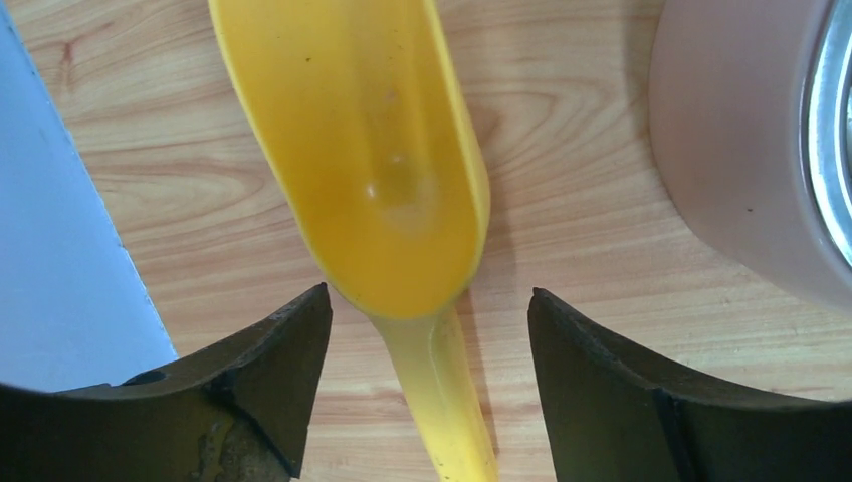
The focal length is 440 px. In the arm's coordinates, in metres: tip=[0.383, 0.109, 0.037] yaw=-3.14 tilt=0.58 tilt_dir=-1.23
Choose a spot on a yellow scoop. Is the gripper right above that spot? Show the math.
Yellow scoop: pixel (372, 171)
Spot straight below the gripper: (429, 296)
Gap right in the picture ≈ -0.014 m
Gap up in the picture ≈ 0.045 m
Picture right, in the arm's axes = (cos(yaw), sin(yaw)) = (cos(-3.14), sin(-3.14)) = (-1.000, -0.002)
Picture up, in the arm's axes = (-sin(yaw), cos(yaw)) = (0.002, -1.000)
Move = gap right * picture right + gap up * picture up = -0.014 * (-1.000, -0.002) + 0.045 * (0.002, -1.000) = (0.014, -0.045) m
Target = tip + move = (0.383, 0.109) + (0.014, -0.045) = (0.397, 0.064) m
Length of the move = sqrt(0.014^2 + (-0.045)^2) = 0.047 m
Lined up (within 0.02 m)? 0.047 >= 0.02, so no
